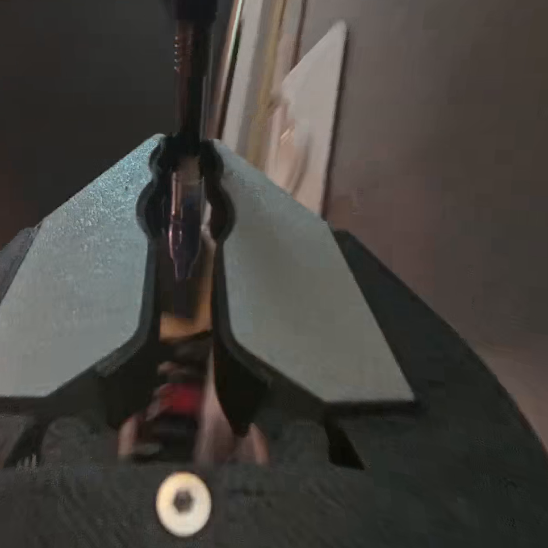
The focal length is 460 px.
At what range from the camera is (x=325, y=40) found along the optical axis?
40.0 centimetres

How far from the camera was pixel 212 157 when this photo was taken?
11.6 cm

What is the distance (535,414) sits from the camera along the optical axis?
184mm

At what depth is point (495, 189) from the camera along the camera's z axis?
20.6 centimetres

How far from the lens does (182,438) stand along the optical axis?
227.3cm

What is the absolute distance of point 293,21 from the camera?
52.5cm

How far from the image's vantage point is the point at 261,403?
0.076 metres
